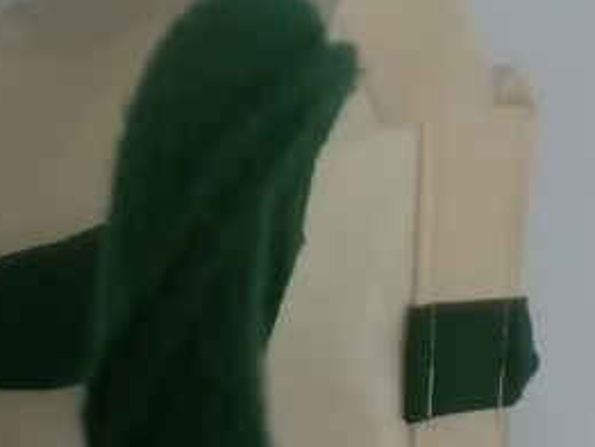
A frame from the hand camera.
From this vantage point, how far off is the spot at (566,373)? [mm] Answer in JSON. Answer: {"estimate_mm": 498}
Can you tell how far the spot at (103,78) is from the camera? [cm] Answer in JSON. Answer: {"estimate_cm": 45.8}
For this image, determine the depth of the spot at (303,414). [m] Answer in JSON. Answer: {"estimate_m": 0.453}
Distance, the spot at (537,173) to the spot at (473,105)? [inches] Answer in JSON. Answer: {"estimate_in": 1.5}
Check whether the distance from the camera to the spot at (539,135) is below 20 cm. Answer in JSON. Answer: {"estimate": false}
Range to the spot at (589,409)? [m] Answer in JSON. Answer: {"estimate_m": 0.496}
